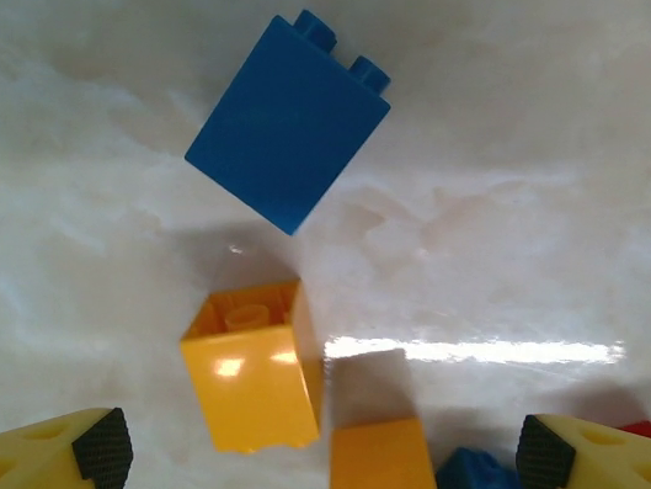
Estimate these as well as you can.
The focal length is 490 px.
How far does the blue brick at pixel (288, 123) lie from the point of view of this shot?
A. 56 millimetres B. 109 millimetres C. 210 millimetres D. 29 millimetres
B. 109 millimetres
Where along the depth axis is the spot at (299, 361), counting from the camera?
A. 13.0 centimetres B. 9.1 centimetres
A. 13.0 centimetres
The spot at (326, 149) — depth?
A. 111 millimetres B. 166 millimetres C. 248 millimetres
A. 111 millimetres
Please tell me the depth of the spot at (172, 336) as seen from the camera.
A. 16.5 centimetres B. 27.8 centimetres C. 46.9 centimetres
A. 16.5 centimetres
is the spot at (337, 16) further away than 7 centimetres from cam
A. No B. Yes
B. Yes
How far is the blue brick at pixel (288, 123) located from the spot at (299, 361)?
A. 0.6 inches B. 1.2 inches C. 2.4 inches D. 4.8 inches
C. 2.4 inches
